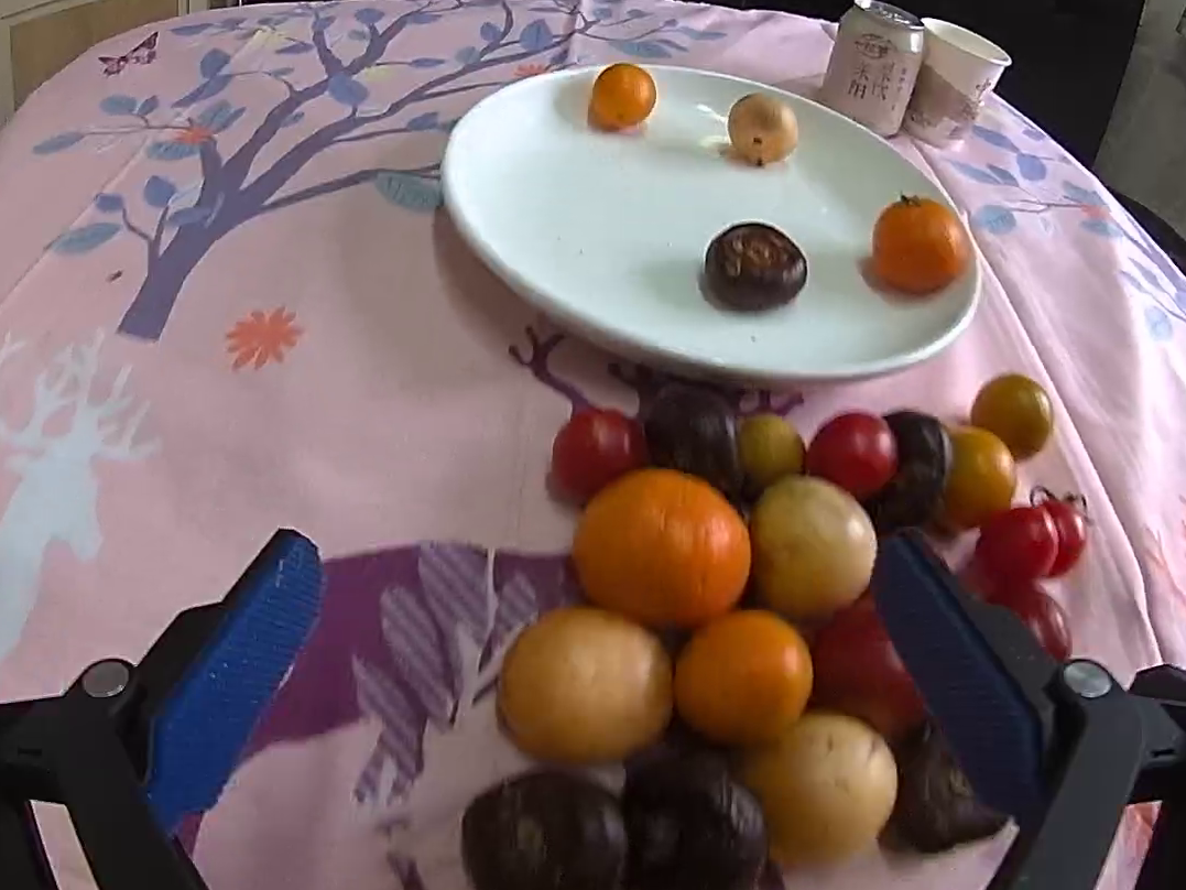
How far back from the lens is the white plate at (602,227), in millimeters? approx. 311 mm
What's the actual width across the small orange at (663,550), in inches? approx. 1.8 in
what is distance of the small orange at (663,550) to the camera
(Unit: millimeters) approx. 162 mm
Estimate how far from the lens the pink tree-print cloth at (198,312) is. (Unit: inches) approx. 9.8 in
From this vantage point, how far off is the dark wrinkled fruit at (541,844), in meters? approx. 0.117 m
